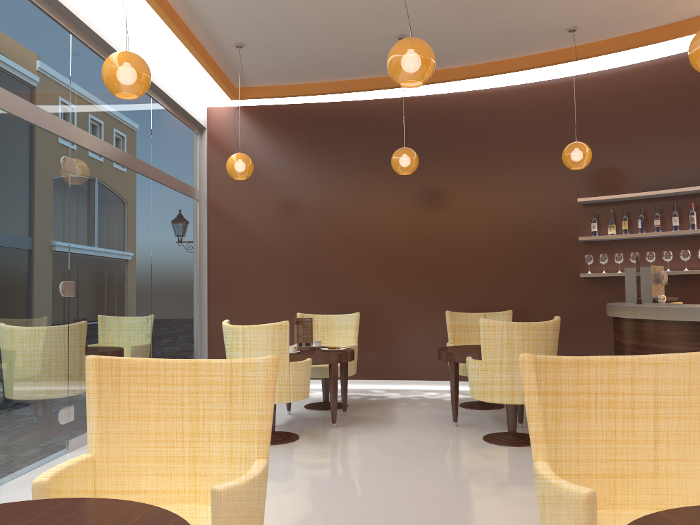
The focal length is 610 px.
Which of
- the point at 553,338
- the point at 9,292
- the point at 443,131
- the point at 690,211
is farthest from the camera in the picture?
the point at 443,131

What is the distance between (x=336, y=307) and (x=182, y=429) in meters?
5.72

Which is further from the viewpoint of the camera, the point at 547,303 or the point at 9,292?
the point at 547,303

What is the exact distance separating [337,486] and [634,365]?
2.27m

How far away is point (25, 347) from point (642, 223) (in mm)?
6106

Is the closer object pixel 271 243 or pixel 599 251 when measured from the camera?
pixel 599 251

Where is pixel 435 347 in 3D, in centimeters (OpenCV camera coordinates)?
(109, 109, 774)

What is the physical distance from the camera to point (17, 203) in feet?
13.9

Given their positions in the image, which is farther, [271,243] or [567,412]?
[271,243]

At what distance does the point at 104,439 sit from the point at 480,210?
20.3ft

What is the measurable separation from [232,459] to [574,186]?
241 inches

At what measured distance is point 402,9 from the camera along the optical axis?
5.95m

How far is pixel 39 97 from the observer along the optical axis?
4.52 metres

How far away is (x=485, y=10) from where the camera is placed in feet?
19.7

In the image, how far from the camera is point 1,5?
13.4 ft

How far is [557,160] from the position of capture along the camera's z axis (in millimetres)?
7337

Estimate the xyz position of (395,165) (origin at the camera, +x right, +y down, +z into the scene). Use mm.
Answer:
(482, -1025, 6424)

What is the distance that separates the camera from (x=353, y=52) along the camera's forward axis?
22.9 ft

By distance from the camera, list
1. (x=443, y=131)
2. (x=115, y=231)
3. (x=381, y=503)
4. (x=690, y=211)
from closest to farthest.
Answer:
(x=381, y=503), (x=115, y=231), (x=690, y=211), (x=443, y=131)

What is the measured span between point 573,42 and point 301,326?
14.4 ft

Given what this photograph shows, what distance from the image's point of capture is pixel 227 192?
26.9ft

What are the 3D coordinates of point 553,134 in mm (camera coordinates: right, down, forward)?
(2473, -1559, 7372)

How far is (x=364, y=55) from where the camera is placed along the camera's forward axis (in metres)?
7.09
